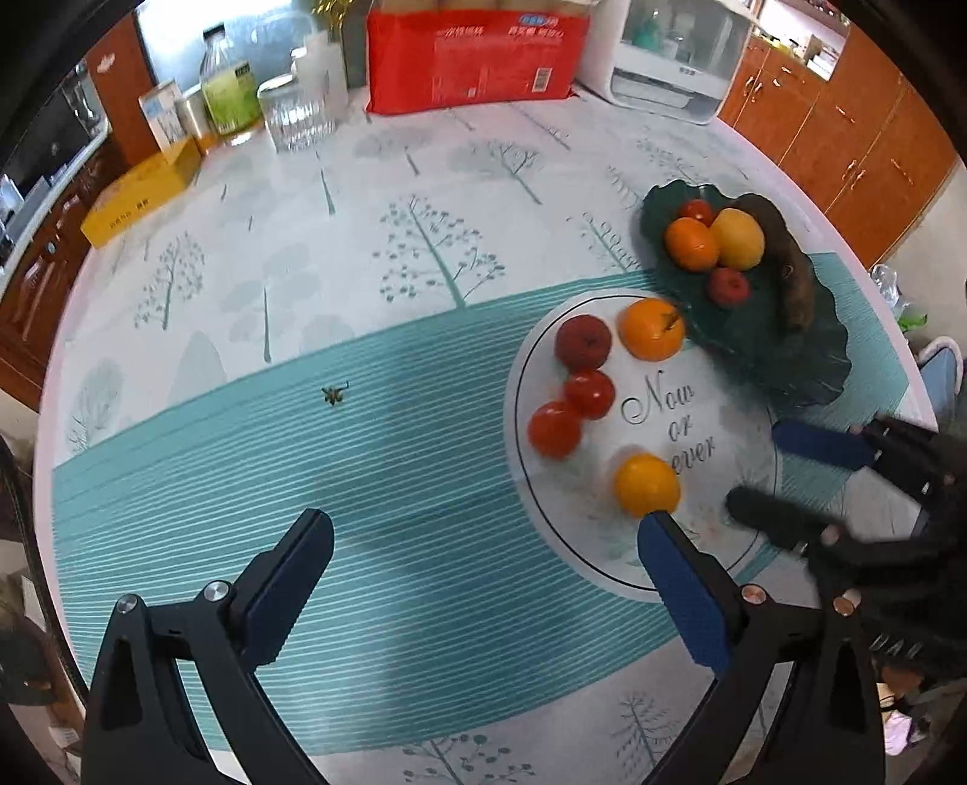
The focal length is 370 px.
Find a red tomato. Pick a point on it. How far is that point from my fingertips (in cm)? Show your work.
Where the fingertips would meet: pixel (480, 505), depth ~ 13.1 cm
Red tomato: pixel (589, 390), depth ~ 18.6 cm
Ahead = object depth - fingertip depth = 18.6 - 13.1 = 5.5 cm
Right of the fingertips ~ 5.6 cm
Down from the fingertips ~ -4.4 cm
Distance = sqrt(ahead**2 + right**2 + down**2) = sqrt(5.5**2 + 5.6**2 + (-4.4)**2) = 9.0 cm
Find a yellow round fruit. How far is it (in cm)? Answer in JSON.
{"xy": [740, 238], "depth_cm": 21.9}
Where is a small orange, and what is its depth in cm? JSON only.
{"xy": [650, 325], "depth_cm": 19.5}
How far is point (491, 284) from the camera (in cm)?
23.4
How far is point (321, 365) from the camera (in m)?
0.20
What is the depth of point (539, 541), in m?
0.18
